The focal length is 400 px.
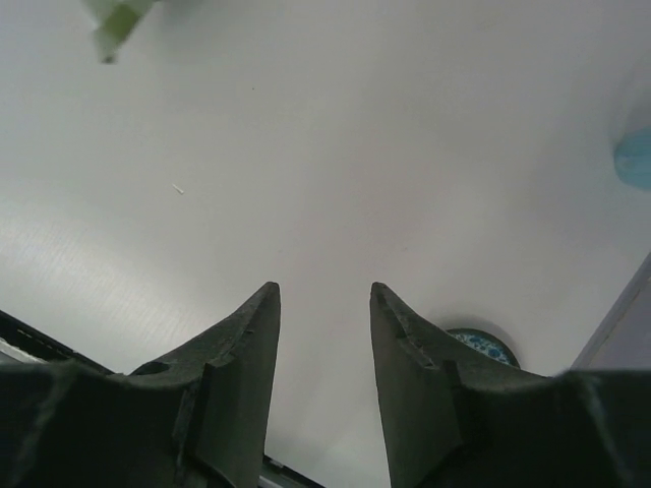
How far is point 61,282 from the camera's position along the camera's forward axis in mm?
355

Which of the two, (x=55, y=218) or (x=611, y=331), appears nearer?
(x=55, y=218)

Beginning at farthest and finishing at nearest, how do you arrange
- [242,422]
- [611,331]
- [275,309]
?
[611,331]
[275,309]
[242,422]

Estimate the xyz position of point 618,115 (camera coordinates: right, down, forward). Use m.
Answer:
(0.307, -0.136, 0.415)

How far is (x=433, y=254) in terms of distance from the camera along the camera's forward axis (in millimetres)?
402

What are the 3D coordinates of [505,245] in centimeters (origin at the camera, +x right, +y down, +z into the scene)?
(18.4, 0.2, 41.2)

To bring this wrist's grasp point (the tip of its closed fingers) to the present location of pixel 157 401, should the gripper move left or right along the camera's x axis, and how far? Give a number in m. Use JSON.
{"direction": "left", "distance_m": 0.017}

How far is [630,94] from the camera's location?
41.5 cm

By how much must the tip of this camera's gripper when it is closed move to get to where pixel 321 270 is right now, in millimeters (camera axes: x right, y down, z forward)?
(-5, 10, 239)

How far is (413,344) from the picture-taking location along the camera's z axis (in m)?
0.088

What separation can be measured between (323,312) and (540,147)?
27.9 cm

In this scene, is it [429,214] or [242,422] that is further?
[429,214]

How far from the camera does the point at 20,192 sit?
1.125ft

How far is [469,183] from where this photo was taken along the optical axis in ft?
1.309

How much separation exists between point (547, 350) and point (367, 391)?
0.206m

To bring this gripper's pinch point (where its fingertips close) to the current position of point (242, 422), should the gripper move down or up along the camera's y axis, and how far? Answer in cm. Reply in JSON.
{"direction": "down", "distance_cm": 1.9}

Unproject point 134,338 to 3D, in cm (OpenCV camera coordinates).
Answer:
(-18.2, 8.8, 37.0)

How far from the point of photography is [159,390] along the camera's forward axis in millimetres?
40

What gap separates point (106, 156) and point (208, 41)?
13.6cm

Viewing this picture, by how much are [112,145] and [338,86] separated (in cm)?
21.0

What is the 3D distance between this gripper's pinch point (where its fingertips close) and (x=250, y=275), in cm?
24.1

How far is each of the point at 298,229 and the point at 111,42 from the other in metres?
0.229

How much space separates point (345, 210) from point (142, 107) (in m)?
0.204

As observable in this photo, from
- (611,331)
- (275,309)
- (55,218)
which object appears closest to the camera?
(275,309)

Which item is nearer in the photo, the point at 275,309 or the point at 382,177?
the point at 275,309

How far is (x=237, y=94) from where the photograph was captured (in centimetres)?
35.9

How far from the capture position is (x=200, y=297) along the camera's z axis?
37.5 centimetres
